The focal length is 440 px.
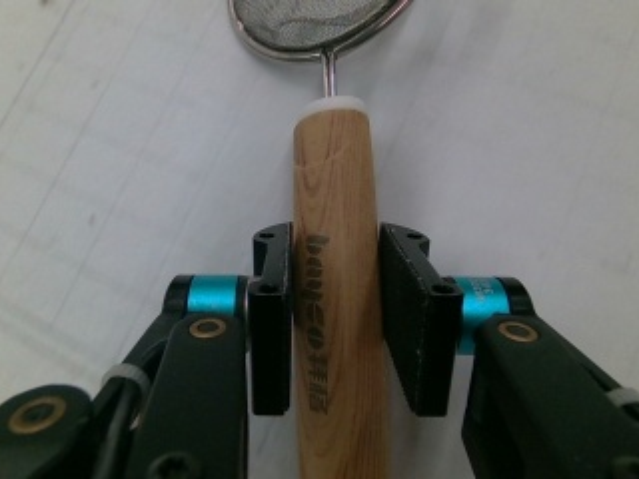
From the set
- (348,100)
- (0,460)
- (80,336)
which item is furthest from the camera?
(80,336)

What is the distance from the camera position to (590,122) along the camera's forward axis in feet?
0.399

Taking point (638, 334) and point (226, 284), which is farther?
point (638, 334)

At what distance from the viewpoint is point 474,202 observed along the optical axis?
0.395 ft

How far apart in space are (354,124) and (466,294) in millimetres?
44

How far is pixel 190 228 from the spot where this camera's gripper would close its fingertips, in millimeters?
45

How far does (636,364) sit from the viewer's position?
108mm

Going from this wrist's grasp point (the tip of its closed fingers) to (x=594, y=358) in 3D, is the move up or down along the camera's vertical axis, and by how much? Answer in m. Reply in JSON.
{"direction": "down", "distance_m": 0.022}

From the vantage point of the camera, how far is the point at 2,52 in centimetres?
15.0

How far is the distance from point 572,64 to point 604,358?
8.0cm

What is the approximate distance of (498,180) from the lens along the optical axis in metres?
0.121

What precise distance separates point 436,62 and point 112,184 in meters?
0.106

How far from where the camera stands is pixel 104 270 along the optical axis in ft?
0.420

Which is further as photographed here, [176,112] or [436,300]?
[176,112]

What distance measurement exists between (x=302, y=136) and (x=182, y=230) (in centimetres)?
5.2

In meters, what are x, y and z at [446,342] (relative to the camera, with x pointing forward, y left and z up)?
(0.074, -0.021, -0.017)

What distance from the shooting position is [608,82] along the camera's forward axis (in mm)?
123

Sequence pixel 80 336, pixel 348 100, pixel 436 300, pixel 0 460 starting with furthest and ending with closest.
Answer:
pixel 80 336 → pixel 348 100 → pixel 436 300 → pixel 0 460

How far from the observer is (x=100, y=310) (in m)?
0.125

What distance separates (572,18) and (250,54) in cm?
9.6

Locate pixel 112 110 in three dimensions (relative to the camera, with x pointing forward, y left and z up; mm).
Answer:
(139, 68, 43)

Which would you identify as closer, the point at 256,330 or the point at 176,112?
the point at 256,330

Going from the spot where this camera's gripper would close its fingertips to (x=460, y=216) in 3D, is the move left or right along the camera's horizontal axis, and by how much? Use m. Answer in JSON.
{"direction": "right", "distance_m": 0.035}

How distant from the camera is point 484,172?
0.122 m

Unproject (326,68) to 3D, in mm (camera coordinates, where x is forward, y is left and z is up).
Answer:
(132, -2, 52)

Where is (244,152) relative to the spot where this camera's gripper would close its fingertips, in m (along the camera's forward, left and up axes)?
(0.017, 0.026, 0.034)

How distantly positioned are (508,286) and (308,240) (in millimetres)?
39
